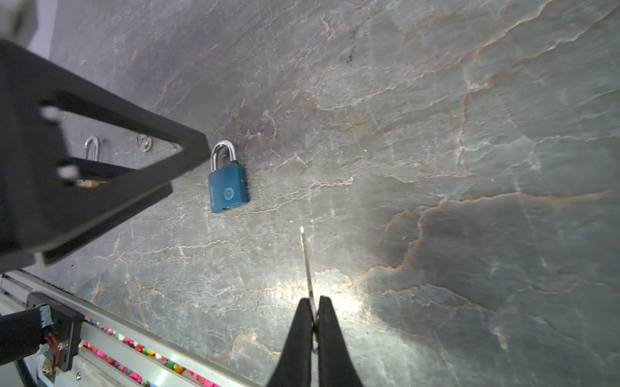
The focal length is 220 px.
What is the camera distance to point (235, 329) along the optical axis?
189 millimetres

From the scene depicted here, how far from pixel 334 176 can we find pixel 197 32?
24.8 centimetres

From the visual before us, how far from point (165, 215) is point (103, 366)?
0.680ft

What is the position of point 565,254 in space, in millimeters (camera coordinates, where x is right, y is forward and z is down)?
(123, 106, 32)

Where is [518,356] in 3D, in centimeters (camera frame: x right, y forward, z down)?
(10.3, 10.9, 8.1)

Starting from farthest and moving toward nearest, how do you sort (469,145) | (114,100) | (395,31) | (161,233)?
(161,233), (395,31), (469,145), (114,100)

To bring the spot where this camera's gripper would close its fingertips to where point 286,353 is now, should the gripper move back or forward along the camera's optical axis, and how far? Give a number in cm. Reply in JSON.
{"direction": "back", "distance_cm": 3.1}

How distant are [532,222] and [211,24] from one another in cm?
32.9

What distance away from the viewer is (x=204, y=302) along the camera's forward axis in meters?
0.209

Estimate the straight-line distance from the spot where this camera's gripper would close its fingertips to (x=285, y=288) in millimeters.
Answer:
83

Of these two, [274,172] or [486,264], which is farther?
[274,172]

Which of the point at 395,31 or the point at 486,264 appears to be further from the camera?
the point at 395,31

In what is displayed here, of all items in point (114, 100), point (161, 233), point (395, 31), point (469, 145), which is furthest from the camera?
point (161, 233)

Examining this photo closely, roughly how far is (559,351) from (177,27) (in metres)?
0.433

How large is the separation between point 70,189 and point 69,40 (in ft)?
2.126

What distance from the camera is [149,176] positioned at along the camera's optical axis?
103 millimetres

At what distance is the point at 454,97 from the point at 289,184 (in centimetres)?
12.6

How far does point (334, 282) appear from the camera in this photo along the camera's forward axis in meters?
0.155

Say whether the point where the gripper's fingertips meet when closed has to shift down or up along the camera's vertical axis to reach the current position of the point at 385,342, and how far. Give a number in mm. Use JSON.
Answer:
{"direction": "down", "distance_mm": 42}

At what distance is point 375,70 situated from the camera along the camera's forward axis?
0.158 m

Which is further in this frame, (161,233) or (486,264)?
(161,233)

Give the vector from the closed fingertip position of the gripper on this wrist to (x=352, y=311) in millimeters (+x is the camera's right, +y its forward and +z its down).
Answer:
(27, 53, 29)

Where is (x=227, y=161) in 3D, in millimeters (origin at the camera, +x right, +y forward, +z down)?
(-85, 215, -23)

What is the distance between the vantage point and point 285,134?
187mm

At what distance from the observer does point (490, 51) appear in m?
0.129

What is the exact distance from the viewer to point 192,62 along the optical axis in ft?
0.849

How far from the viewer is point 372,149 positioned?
153mm
